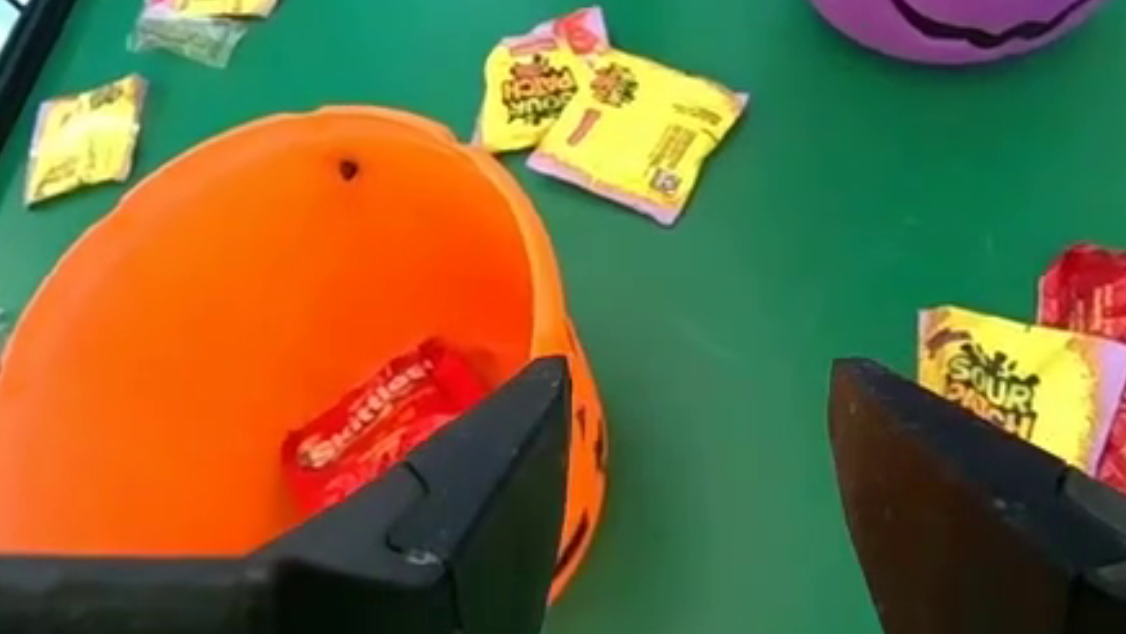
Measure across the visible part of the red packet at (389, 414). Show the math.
Real size ≈ 8.4 cm
Endpoints: (292, 486), (463, 361)
Size in pixels = √((463 − 292)² + (486 − 361)²) = 212 px
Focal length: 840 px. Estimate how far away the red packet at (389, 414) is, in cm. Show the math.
Distance = focal length × real size / size in pixels = 840 × 8.4 / 212 = 33.3 cm
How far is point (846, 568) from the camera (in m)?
0.289
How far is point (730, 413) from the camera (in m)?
0.328
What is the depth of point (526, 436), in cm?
8.0
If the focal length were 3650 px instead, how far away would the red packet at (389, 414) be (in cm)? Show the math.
Distance = focal length × real size / size in pixels = 3650 × 8.4 / 212 = 144.6 cm
